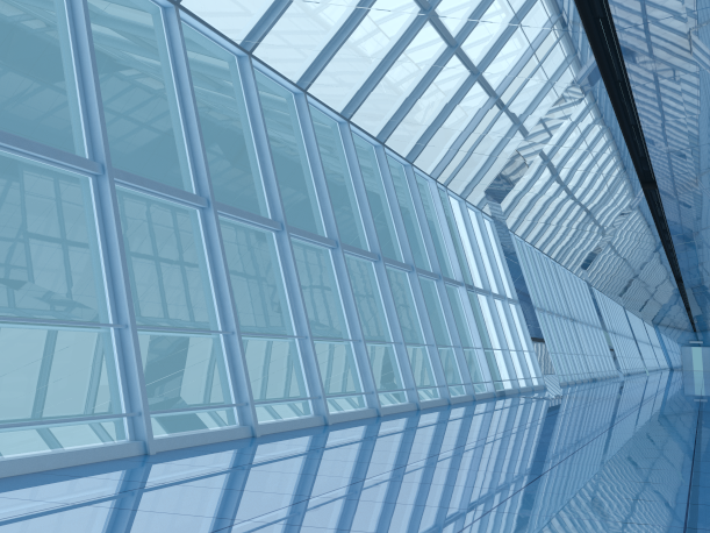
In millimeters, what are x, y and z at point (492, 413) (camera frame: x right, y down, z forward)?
(1993, 2045, 15243)

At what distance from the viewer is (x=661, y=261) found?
2997 centimetres

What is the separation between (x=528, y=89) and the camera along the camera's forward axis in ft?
36.9

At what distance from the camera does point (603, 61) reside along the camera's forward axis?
32.4 ft

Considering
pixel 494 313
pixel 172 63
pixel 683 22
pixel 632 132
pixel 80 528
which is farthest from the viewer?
pixel 494 313

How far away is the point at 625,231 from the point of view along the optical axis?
78.7 feet

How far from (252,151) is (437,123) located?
21.9 metres

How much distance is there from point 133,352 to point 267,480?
1.95 metres

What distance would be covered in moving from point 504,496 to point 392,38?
534 cm

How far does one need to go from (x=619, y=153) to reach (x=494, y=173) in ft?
16.7

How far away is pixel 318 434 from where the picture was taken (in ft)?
34.4

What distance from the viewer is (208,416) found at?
33.8m

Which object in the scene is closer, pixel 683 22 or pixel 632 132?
pixel 683 22

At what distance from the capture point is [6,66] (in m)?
44.9

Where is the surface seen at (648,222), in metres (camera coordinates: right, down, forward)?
(6.26, -0.95, 21.38)

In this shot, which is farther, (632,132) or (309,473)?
(632,132)

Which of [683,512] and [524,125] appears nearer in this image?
[683,512]

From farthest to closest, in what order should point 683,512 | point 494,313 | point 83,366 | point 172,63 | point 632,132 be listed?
point 83,366 > point 494,313 > point 632,132 > point 172,63 > point 683,512

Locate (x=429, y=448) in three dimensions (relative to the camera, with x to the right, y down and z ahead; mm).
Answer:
(661, 1553, 9397)

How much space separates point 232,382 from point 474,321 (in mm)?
12070

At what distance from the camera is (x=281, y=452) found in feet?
28.3

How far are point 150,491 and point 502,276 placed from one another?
16.5 m

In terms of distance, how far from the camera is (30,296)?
41.3 meters
